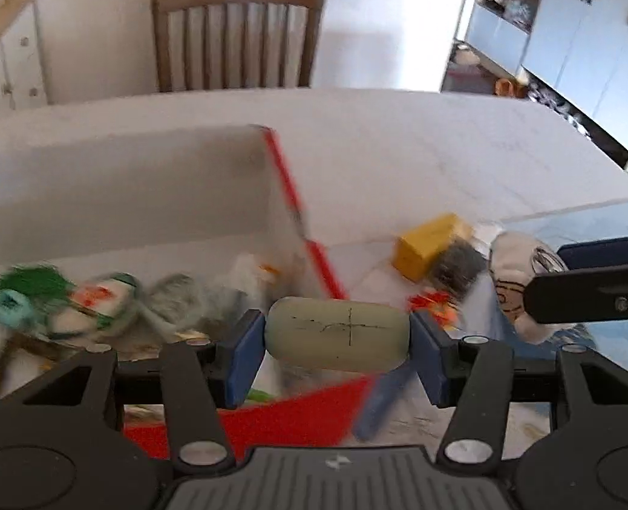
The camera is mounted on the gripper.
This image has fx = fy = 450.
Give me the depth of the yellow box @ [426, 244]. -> 38.0 centimetres.
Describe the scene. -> A gripper holds a pale, rounded object with dark lines on it above a light-colored table. On the left is an open box with a white interior and red edges, holding assorted small items. More small objects, including a yellow block-like one, lie to the right, and a wooden chair stands behind the table.
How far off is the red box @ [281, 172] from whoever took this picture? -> 30.0 centimetres.
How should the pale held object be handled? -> Keep it gripped evenly from both sides so that its rounded shape doesn't slip.
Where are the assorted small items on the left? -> They are inside the open box with red edges.
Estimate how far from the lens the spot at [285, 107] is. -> 57.1 centimetres.
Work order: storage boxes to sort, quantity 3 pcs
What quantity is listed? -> The listed quantity is 3 pcs.
